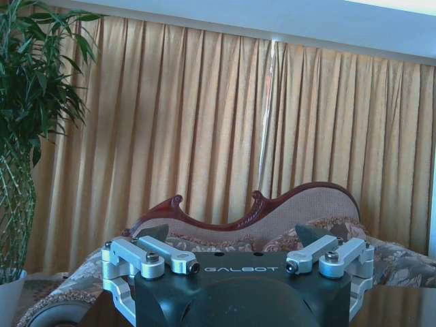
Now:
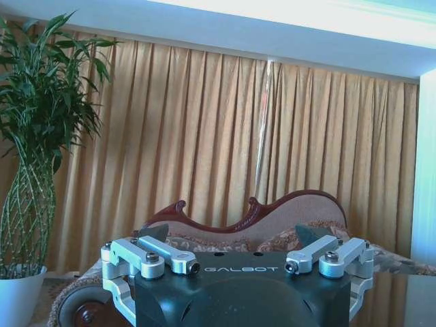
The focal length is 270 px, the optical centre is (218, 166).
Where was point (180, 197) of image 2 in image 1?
[177, 192]
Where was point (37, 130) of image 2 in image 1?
[8, 116]
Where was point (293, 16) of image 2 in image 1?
out of view
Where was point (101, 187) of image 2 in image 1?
[90, 180]
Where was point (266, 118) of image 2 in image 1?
[270, 104]
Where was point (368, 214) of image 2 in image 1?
[381, 207]
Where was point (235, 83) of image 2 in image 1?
[236, 65]
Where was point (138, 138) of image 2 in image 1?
[130, 127]
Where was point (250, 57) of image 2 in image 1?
[252, 36]
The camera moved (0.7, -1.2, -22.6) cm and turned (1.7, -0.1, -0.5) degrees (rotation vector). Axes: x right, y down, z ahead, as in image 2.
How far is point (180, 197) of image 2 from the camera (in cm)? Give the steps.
In image 1: (177, 192)
Lens distortion: small
Corrected for the turn = (177, 192) rotated by (-1.7, 0.1, 0.5) degrees = (177, 200)
Disparity in x = 177 - 180 = -3 px, too small to triangulate
Depth ~ 253.9 cm
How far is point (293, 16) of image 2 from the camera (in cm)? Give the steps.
In image 1: out of view, so can't triangulate
Depth ~ 193.8 cm
